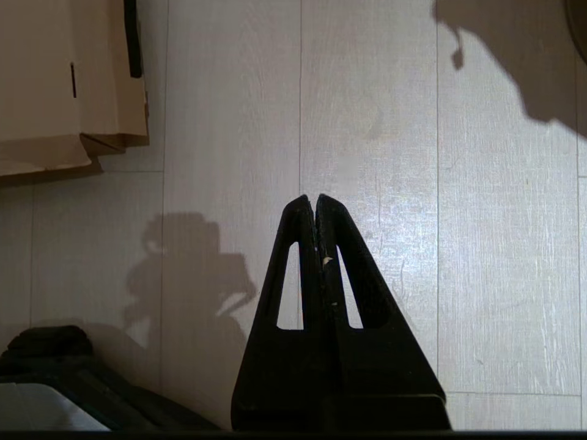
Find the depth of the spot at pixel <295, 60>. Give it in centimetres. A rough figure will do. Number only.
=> 61
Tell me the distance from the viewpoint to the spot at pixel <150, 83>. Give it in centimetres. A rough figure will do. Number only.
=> 61
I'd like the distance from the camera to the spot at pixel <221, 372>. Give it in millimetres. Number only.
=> 608
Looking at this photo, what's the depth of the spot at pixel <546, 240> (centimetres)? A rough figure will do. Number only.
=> 62
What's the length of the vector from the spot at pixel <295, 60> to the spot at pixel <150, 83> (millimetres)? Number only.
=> 231
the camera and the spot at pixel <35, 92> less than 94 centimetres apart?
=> yes
